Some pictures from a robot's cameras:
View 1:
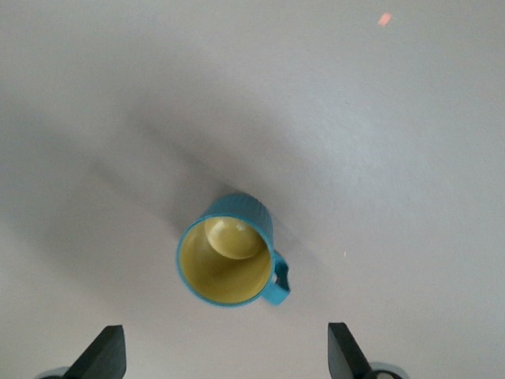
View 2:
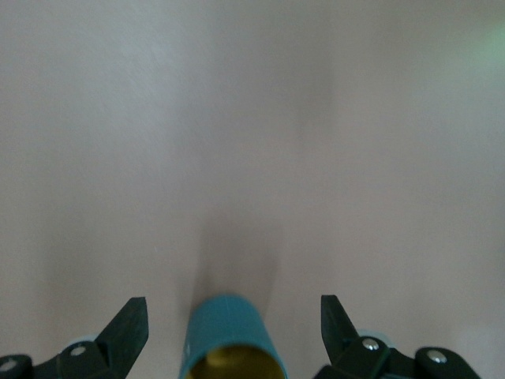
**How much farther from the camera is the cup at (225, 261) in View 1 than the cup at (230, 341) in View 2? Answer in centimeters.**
13.7 cm.

